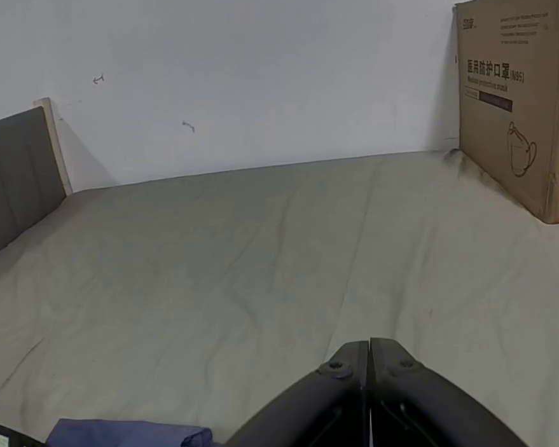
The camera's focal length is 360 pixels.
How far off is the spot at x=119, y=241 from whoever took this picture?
84.2 centimetres
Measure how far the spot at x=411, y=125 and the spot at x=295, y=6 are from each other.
54.9 centimetres
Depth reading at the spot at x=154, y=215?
96.3 centimetres
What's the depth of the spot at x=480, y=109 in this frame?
87.2 centimetres
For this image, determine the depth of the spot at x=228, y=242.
74.9 centimetres
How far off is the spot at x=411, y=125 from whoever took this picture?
111.3 centimetres
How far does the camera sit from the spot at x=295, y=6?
99.6 centimetres
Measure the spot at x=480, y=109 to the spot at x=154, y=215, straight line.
95.3 centimetres
